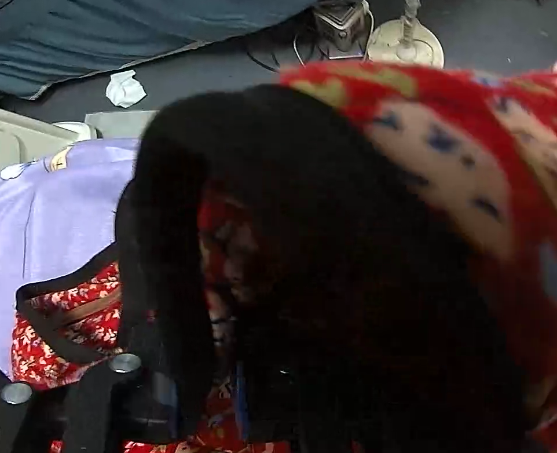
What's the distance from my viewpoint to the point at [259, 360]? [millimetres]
78
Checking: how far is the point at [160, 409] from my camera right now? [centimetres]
6.4
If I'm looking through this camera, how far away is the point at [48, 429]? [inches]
2.2
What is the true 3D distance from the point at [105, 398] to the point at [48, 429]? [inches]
0.7
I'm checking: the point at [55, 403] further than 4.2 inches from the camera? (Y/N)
N
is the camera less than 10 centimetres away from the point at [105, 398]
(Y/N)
Y
